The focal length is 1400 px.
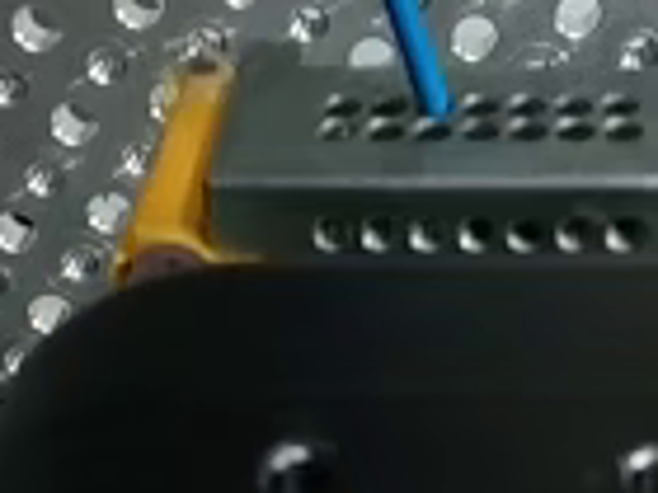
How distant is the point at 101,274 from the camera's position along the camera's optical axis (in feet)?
0.981

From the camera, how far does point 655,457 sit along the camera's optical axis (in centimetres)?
7.7

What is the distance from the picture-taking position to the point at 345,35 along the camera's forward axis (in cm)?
26.8

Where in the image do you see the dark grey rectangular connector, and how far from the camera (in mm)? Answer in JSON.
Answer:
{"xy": [477, 171], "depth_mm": 120}

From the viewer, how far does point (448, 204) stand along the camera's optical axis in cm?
11.9

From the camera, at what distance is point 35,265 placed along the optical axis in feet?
0.978

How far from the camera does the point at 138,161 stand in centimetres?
28.7

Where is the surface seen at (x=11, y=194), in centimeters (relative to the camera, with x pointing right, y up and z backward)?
(-6.4, 1.0, -29.0)

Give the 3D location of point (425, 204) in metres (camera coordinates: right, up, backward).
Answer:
(0.008, 0.004, -0.119)

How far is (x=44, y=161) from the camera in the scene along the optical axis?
0.937 ft

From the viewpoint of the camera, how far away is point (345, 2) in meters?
0.264
